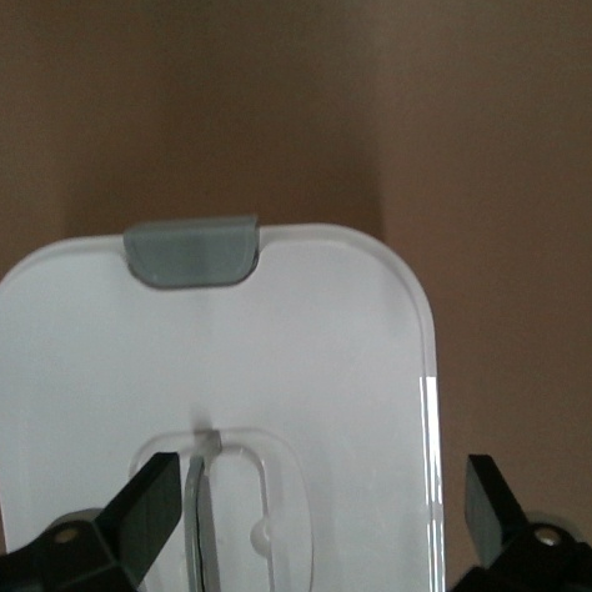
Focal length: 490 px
Move the jaws to point at the grey clip at pixel column 190, row 254: how far each way? Answer in inches. Number only. Positive means left and up. Answer: 2.7, 3.0
Which way is the lid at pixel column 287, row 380 from the hand, and how far along each of the hand's axes? Answer in inches. Number only. Count left and up and forward as positive. Answer: 0.9, 0.5, 3.2
How far is the grey clip at pixel column 190, row 254 in front of your fingers, counting only the gripper's forward direction? Answer in inches. Number only. Answer: 2.9
